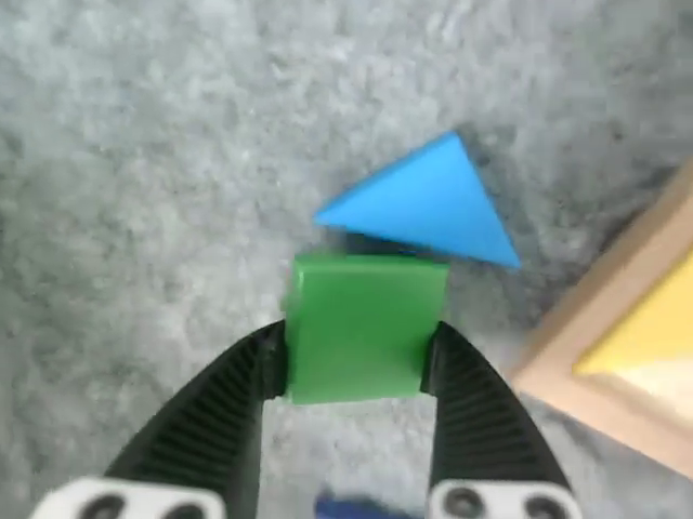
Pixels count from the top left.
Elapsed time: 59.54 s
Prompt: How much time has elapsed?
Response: The elapsed time is 59.54 seconds.

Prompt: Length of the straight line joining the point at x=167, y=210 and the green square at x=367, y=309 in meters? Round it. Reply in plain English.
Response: Estimated: 0.05 m.

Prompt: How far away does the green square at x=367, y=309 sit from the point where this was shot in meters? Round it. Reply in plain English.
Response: The camera is 0.11 m from the green square at x=367, y=309.

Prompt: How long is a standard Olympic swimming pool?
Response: 50 metres

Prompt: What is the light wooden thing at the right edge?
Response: Part of a wooden tray or frame

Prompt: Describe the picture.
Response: A gripper with black fingers holds a green block over a mottled grey surface, with a blue triangle just beyond it and a wooden tray with a yellow piece at the right.

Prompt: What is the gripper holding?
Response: The gripper is holding a green square block between its two black fingers.

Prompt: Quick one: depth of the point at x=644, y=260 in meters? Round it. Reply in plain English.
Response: About 0.11 m from the camera.

